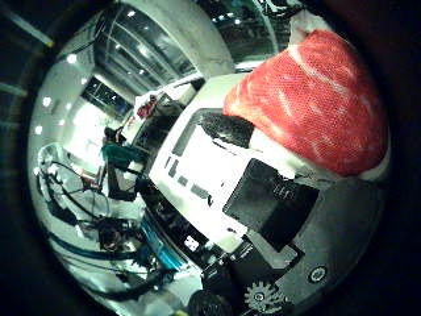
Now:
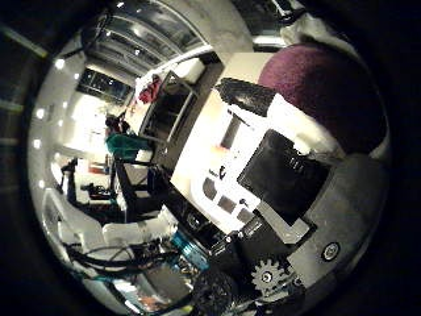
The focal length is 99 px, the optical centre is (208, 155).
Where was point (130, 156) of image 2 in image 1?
[123, 164]
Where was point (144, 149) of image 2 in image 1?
[135, 161]
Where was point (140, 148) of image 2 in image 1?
[132, 159]
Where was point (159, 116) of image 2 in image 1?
[153, 134]
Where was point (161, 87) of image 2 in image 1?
[156, 105]
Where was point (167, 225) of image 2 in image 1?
[137, 210]
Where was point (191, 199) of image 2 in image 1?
[161, 187]
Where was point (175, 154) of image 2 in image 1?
hidden
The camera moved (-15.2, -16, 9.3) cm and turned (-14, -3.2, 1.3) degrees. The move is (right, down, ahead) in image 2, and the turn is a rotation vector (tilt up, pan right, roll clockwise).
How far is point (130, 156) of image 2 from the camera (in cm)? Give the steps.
In image 1: (123, 164)
Lens distortion: too large to triangulate
Estimated depth: about 170.7 cm
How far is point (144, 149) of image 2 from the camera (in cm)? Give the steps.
In image 1: (135, 161)
Lens distortion: too large to triangulate
Estimated depth: about 169.1 cm
